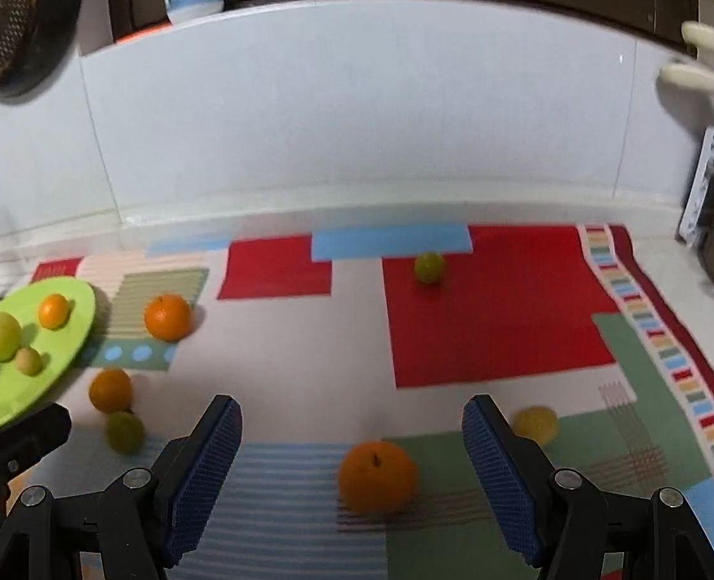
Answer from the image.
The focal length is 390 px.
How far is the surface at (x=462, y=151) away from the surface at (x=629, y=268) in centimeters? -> Roughly 21.9 centimeters.
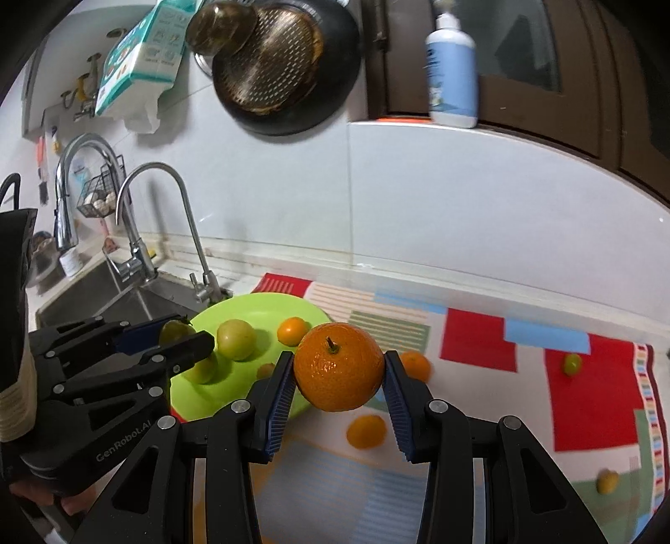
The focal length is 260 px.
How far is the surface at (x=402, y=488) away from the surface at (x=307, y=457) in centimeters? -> Roughly 8.8 centimeters.
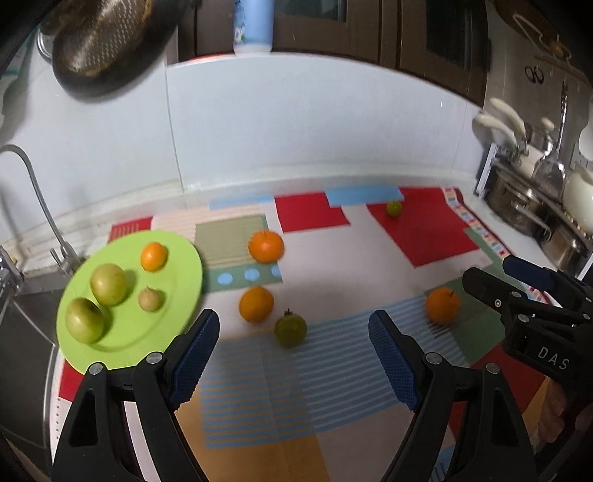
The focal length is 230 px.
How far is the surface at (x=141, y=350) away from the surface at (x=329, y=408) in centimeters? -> Roughly 17.2 centimeters.
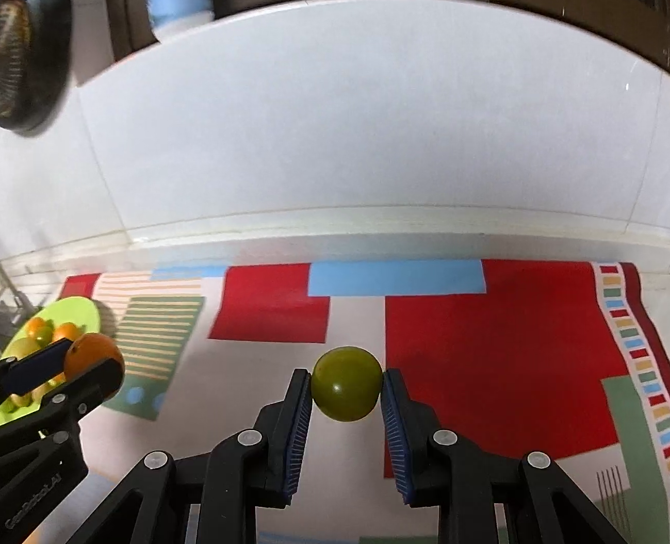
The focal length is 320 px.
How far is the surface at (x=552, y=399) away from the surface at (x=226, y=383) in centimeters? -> Roughly 24.2 centimeters.
